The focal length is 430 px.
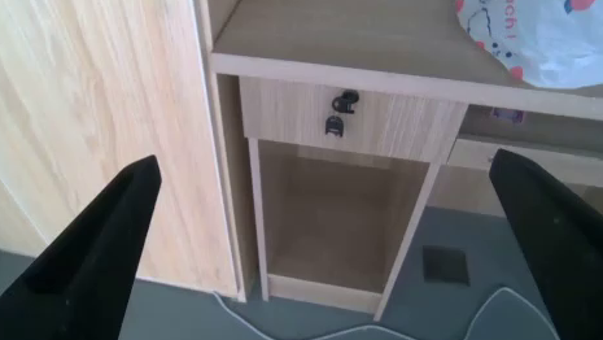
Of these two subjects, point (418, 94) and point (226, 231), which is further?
point (226, 231)

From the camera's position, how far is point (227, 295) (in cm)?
90.3

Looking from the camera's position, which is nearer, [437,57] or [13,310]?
[13,310]

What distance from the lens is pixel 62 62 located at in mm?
532

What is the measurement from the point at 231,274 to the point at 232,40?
0.485 metres

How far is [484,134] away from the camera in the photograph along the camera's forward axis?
0.558 m

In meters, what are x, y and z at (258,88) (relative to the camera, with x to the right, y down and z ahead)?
(-0.052, -0.100, 0.531)

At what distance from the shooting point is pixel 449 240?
3.581 feet

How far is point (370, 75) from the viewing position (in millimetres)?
486

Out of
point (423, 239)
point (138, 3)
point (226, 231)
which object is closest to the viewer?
point (138, 3)

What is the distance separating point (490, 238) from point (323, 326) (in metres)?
0.495

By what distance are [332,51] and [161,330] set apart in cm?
69.9

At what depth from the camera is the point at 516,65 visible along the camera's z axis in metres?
0.468

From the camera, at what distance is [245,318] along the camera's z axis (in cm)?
92.6

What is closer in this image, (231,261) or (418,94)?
(418,94)

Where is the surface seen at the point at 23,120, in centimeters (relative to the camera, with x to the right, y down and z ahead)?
(-40.2, -7.3, 61.0)

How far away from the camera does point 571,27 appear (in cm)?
41.0

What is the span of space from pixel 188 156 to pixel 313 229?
0.418m

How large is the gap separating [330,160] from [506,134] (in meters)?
0.559

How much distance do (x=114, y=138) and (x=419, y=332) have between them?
73.9 cm

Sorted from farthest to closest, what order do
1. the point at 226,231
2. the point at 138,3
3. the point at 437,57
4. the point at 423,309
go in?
the point at 423,309
the point at 226,231
the point at 437,57
the point at 138,3

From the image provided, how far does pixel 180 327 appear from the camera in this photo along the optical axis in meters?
0.901

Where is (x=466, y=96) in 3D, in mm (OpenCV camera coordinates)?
(183, -81, 488)
